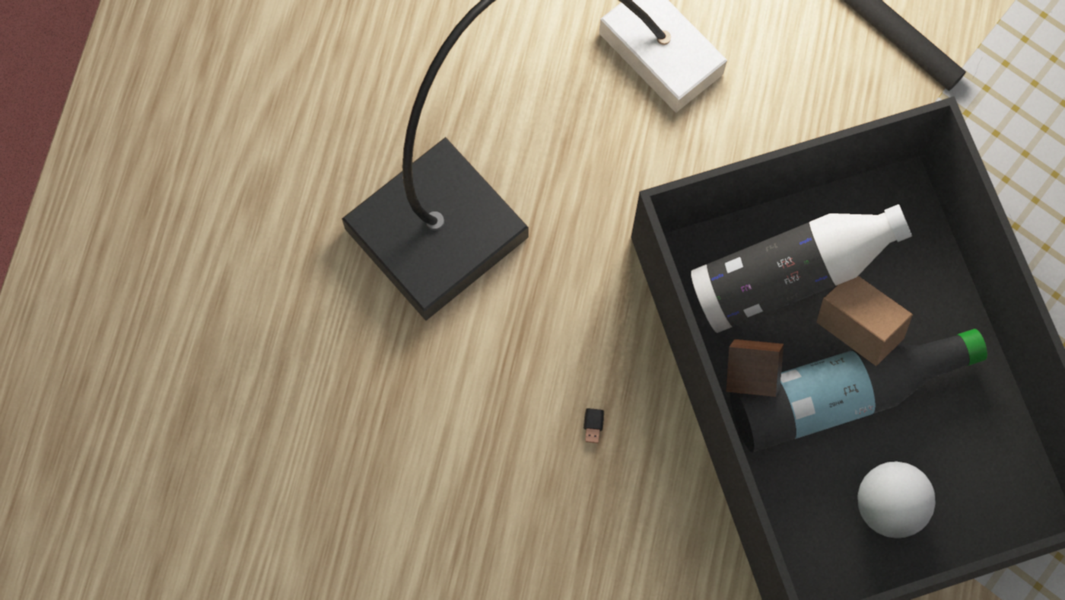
Quick one: depth of the box at (864, 319)? Answer in m. Just the number. 1.42
What is the depth value of the surface at (891, 440)? Answer in m. Just the number. 1.48
How far does the bottle at (847, 389) lie from the point of view of this shot? Answer in m. Just the number. 1.44
Depth estimate for the block at (755, 368), please. Answer in m. Just the number. 1.40
I want to know how far the block at (755, 368) is from the bottle at (847, 389). Answer in m. Just the number. 0.09
camera to the surface at (418, 279) distance pls
Answer in m. Just the number. 1.49
From where this photo was taken, how far away is the surface at (924, 337)? Answer in m. Just the number. 1.51
